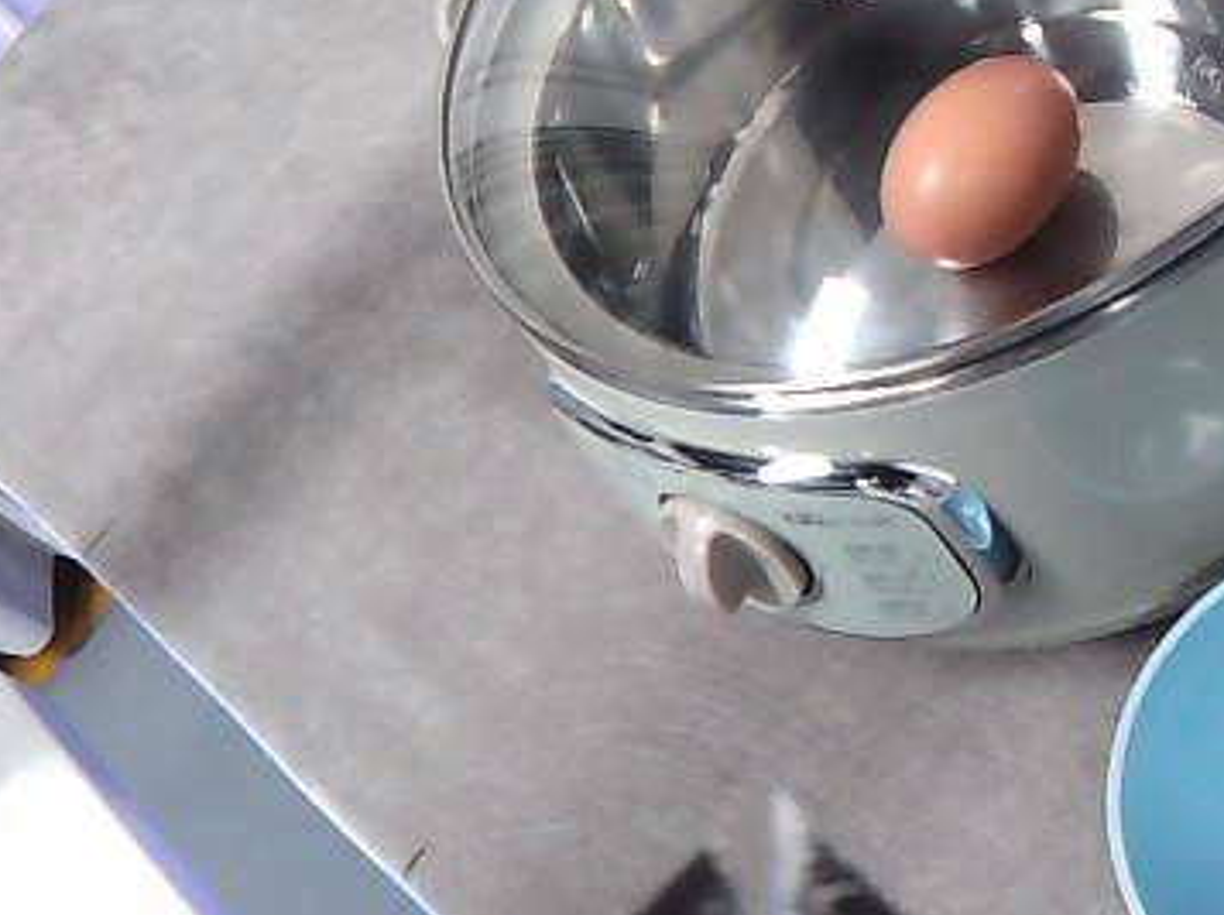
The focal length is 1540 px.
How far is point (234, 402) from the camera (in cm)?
59.9
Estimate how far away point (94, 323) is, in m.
0.663
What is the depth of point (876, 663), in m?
0.430
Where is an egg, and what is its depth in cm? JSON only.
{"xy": [982, 159], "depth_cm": 37.6}
